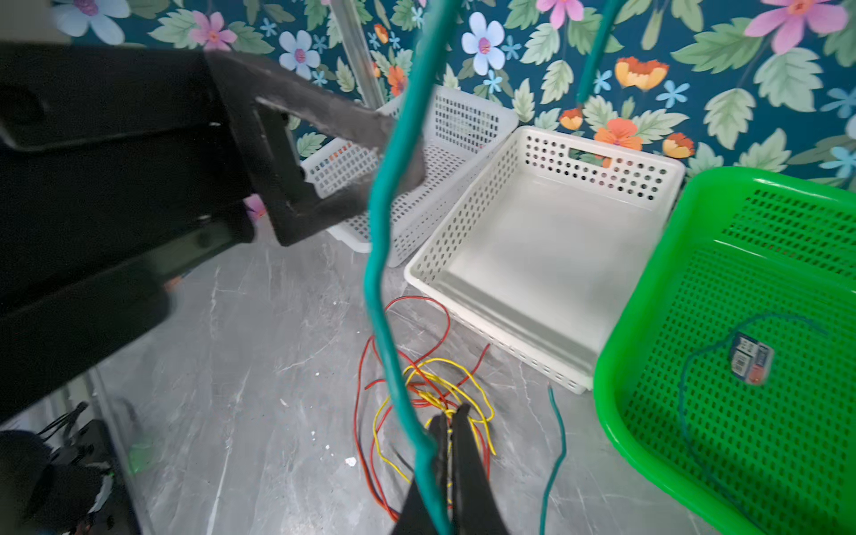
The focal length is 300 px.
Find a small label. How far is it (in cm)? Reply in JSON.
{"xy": [750, 353], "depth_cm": 34.1}
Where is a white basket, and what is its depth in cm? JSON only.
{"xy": [533, 259], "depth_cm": 46.7}
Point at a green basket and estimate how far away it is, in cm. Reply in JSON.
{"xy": [756, 249], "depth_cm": 39.8}
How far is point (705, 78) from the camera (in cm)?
35.4
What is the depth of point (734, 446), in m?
0.300
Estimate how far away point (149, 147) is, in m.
0.087
